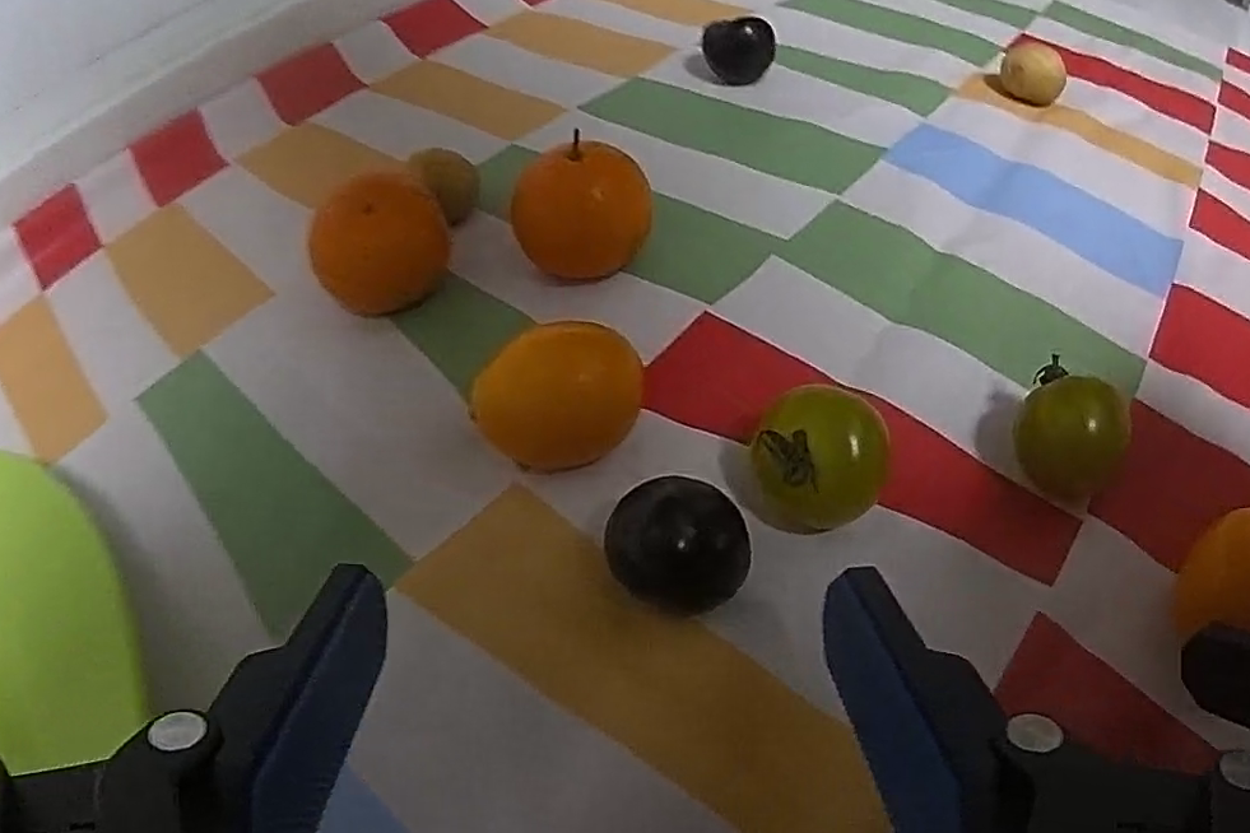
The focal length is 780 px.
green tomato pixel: (819, 457)
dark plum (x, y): (678, 544)
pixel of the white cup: Not in the image.
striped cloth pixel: (1020, 185)
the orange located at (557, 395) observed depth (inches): 6.4
